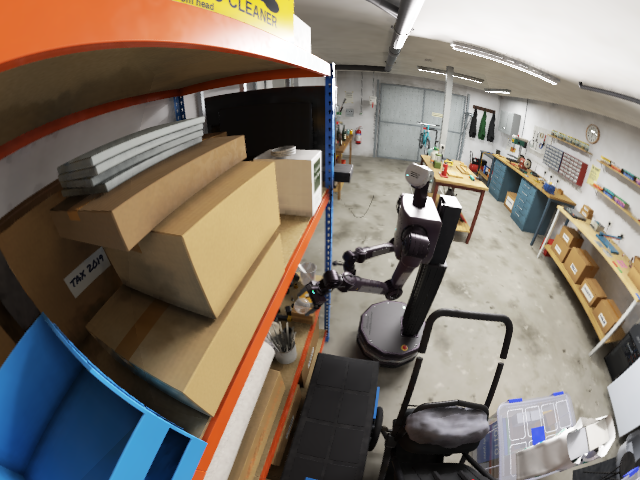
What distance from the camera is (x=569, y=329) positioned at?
1.548 metres

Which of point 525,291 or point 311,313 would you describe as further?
point 525,291

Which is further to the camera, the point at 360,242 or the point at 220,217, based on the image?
the point at 360,242

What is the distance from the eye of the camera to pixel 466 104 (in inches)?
191.64

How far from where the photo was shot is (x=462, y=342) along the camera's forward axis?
1726 millimetres

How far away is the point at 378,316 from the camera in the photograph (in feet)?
5.668

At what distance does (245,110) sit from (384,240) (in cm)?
238.6

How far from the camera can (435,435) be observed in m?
0.621

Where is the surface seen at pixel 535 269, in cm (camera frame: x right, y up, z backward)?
(294.3, -40.3, -240.5)

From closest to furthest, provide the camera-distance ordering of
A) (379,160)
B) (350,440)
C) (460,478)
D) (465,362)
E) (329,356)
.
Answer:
(460,478) < (350,440) < (329,356) < (465,362) < (379,160)

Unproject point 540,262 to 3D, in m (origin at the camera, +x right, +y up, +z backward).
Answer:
(3.198, -0.326, -2.514)

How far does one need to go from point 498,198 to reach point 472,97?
2881 millimetres

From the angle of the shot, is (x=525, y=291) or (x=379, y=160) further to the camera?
(x=379, y=160)

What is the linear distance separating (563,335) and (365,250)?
8.234 feet

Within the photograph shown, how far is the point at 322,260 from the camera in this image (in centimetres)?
269.9

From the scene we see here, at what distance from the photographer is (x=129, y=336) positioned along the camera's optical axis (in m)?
0.317

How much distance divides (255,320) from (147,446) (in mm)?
347

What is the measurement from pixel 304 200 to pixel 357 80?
5987 millimetres

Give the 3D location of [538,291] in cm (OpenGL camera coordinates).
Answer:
(265.4, -62.6, -208.2)

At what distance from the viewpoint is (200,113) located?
4.139 ft

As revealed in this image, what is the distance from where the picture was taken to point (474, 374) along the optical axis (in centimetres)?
145.7

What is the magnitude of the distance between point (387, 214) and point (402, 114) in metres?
3.623

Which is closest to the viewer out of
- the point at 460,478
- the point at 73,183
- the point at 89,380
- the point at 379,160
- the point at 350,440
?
the point at 89,380
